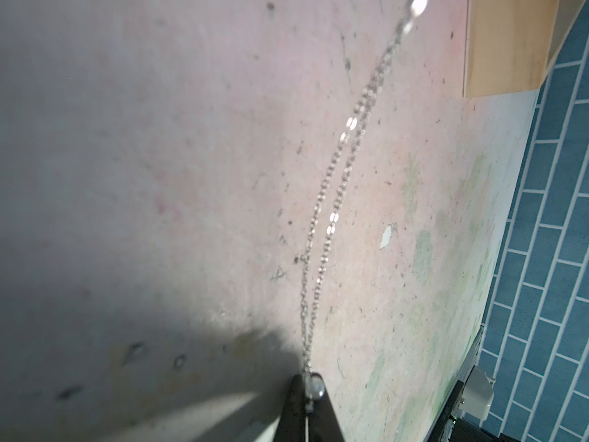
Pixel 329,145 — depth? Approx. 3.3 inches
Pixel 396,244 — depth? Approx. 5.3 inches
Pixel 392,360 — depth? Approx. 6.5 inches
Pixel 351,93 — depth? Approx. 3.4 inches
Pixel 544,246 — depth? Approx. 19.2 inches
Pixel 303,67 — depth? Approx. 2.8 inches
